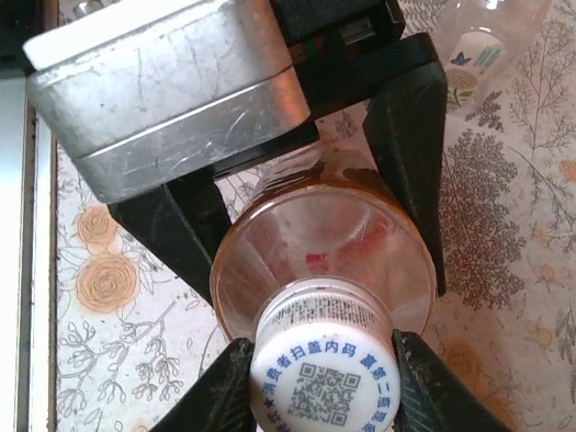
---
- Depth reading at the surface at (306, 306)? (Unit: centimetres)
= 8.4
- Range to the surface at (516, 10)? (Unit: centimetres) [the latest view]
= 24.5
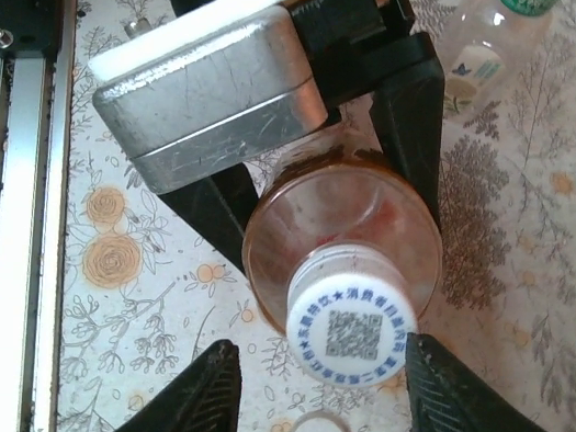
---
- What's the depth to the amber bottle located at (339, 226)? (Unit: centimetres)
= 12.9
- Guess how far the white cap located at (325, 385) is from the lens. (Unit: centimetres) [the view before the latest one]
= 8.0
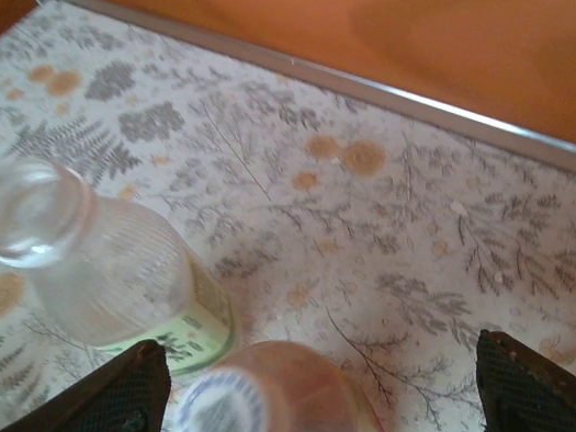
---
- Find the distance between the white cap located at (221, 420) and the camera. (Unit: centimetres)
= 11.8
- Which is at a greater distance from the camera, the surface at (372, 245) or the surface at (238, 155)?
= surface at (238, 155)
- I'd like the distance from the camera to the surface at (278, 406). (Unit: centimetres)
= 12.1
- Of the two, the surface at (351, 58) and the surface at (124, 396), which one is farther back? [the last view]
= surface at (351, 58)
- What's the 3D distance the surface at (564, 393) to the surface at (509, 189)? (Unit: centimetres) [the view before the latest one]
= 16.0
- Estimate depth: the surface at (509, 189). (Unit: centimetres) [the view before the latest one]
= 34.2
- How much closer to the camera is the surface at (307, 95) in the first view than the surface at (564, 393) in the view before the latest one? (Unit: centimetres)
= 17.1
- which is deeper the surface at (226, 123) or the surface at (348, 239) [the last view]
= surface at (226, 123)
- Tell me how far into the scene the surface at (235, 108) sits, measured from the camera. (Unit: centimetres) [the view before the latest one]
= 8.1
